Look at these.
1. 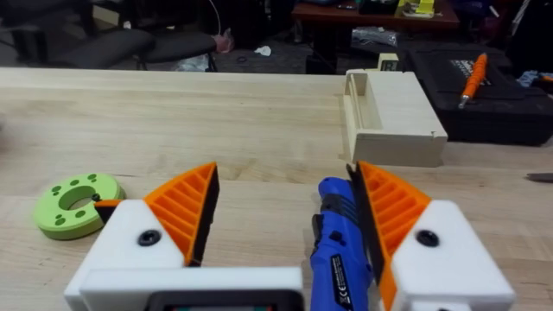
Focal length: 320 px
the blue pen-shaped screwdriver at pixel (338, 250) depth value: 11.0 inches
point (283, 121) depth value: 20.3 inches
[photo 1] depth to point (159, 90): 23.7 inches
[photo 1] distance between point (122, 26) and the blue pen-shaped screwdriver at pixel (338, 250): 93.0 inches
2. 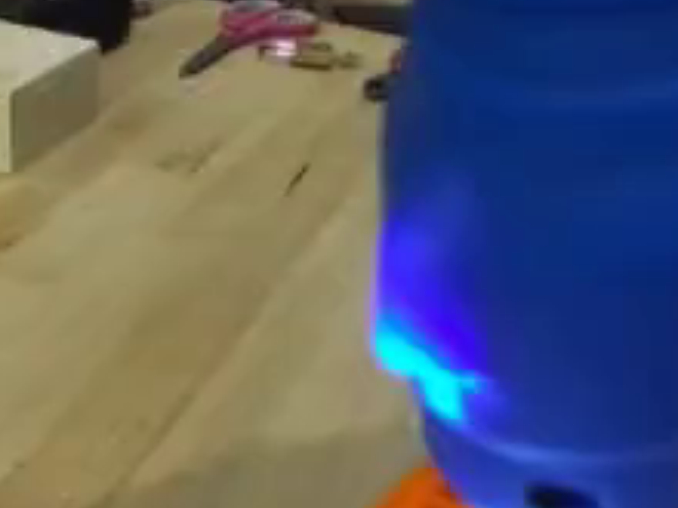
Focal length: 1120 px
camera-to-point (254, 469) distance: 17.3 inches
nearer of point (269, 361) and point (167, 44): Point (269, 361)
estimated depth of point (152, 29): 36.9 inches
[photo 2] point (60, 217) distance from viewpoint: 24.2 inches
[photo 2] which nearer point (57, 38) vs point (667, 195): Point (667, 195)
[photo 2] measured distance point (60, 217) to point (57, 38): 6.3 inches
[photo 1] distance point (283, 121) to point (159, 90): 10.2 inches
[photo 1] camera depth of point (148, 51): 75.4 inches
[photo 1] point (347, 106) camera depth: 20.8 inches
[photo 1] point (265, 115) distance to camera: 20.9 inches
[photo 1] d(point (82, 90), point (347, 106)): 19.7 inches
